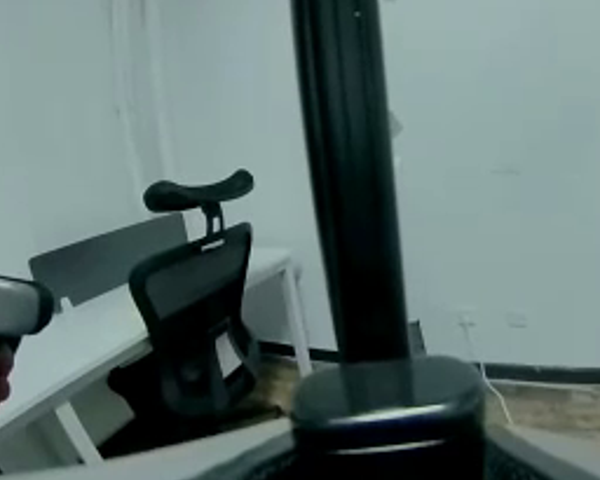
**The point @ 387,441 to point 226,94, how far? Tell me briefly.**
About 2.01 metres apart.

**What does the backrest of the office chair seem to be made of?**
Dark mesh with a plastic frame

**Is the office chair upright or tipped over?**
The office chair is upright.

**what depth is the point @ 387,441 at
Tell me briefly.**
Around 0.07 metres.

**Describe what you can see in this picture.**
A room with pale walls has a white desk along the left side and a dark office chair beside it. A thick black post rises from a rounded black base in the foreground. There is a white cord near the wall on the right.

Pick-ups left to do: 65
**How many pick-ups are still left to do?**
65 pick-ups

